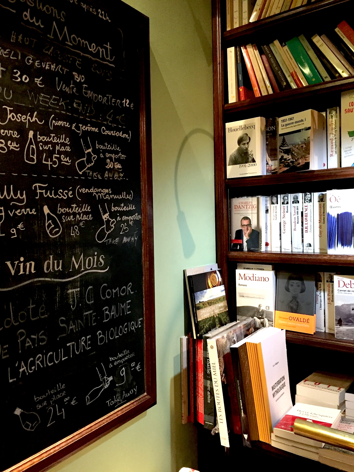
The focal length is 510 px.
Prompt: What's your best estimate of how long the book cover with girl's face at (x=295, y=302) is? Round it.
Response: 0.2 m

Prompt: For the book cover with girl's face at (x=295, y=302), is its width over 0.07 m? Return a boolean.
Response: True

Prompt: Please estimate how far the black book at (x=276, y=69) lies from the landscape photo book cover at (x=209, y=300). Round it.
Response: 0.7 m

